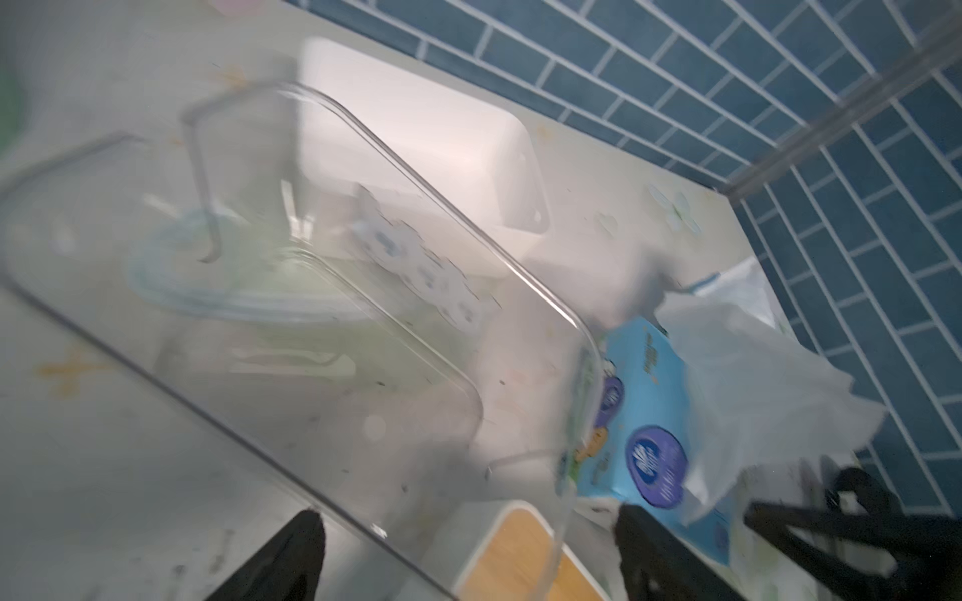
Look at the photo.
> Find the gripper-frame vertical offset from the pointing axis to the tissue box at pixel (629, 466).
3.0 inches down.
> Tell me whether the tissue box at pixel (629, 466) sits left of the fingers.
Nope.
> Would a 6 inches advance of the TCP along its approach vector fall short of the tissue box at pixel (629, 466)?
Nope.
